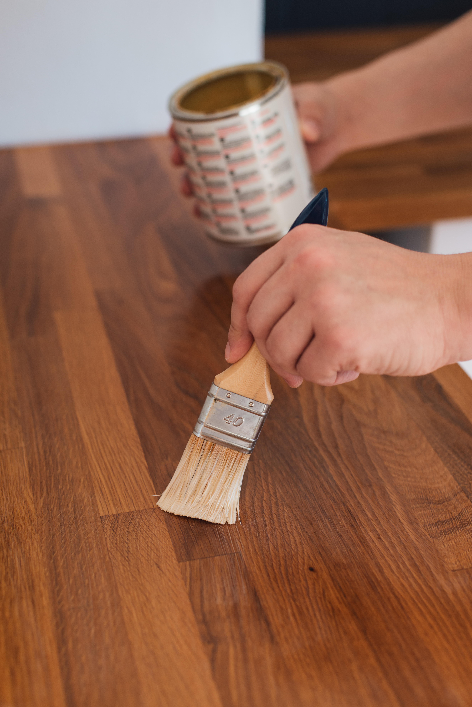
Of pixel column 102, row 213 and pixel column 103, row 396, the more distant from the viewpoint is pixel column 102, row 213.
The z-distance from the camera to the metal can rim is 0.767 metres.
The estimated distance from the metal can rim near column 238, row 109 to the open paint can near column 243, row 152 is 0.035 metres.
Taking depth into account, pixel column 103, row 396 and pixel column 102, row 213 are 0.293 metres apart.
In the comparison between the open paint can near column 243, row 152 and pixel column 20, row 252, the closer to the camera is the open paint can near column 243, row 152.
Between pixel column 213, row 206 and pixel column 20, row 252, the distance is 0.193 metres.
